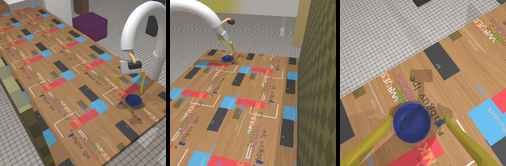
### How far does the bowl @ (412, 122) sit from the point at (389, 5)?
67.4 in

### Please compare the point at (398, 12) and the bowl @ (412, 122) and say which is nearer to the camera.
the bowl @ (412, 122)

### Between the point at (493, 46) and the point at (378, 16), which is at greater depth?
the point at (378, 16)

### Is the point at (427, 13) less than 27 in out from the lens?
no

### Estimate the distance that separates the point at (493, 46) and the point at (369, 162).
16.8 in

